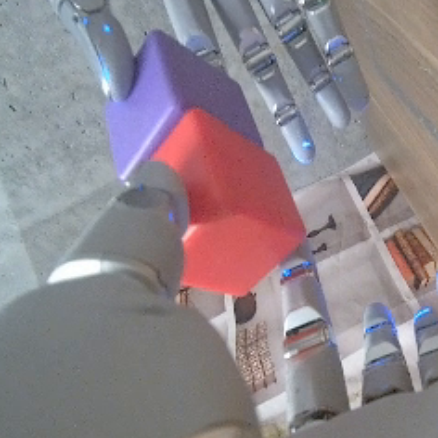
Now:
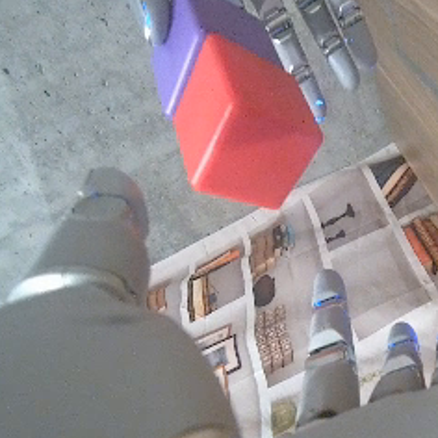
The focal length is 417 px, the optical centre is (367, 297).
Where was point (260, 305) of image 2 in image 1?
[241, 322]
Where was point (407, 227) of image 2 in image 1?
[389, 240]
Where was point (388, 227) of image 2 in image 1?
[370, 240]
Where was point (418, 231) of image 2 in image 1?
[400, 244]
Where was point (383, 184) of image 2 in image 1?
[364, 195]
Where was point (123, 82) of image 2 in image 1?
[93, 95]
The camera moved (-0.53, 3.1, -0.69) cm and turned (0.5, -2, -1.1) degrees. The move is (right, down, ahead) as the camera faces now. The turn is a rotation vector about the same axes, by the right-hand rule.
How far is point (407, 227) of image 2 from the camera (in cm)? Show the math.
In image 1: (389, 240)
Lens distortion: small, but non-square pixels can throw off triangulation
Estimated depth ≈ 77.8 cm
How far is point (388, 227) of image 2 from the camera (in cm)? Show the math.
In image 1: (370, 240)
Lens distortion: small, but non-square pixels can throw off triangulation
Estimated depth ≈ 79.9 cm
